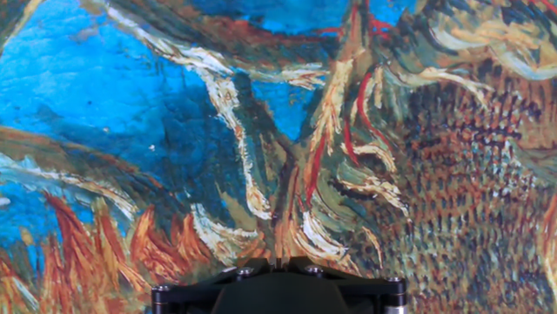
Determine whether pixel column 427, row 48 is positioned at a distance of less than 74 cm from the camera.

yes

Determine whether pixel column 152, row 77 is positioned at a distance of less than 60 cm from the camera.

yes

Determine whether pixel column 113, row 186 is positioned at a distance of less than 60 cm from the camera.

yes

